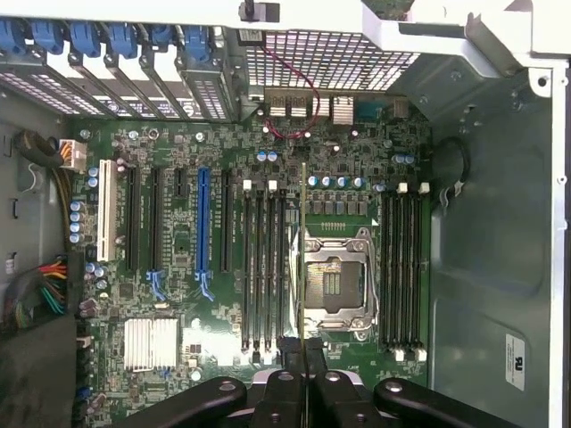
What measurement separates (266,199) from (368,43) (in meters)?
0.151

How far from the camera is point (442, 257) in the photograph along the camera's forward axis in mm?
309

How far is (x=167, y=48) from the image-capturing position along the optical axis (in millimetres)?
204

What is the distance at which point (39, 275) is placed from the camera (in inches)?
10.02

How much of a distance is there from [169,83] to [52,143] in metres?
0.134

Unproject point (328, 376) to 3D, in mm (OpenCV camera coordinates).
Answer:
(13, 46, 101)

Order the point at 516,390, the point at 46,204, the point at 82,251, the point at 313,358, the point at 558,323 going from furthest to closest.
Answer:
the point at 82,251 → the point at 46,204 → the point at 516,390 → the point at 558,323 → the point at 313,358

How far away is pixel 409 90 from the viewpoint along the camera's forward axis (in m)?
0.266

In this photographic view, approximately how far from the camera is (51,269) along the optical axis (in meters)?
0.267

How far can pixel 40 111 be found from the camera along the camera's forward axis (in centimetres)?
27.1

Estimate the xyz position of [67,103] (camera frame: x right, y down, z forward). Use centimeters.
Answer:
(-16.9, -8.9, 27.0)

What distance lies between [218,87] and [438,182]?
0.207m

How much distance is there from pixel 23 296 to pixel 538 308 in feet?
1.047

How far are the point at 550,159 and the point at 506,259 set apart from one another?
0.069 m

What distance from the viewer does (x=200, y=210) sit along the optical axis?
302mm

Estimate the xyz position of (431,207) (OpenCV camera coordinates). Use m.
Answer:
(0.136, -0.010, 0.324)

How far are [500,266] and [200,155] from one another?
0.812 ft

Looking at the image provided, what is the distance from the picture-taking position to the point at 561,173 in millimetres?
176

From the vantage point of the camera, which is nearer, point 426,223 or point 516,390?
point 516,390

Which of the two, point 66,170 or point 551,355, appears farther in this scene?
point 66,170

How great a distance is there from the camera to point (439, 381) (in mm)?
304

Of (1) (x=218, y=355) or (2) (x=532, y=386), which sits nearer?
(2) (x=532, y=386)

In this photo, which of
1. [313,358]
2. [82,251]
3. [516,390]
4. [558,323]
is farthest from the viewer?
[82,251]
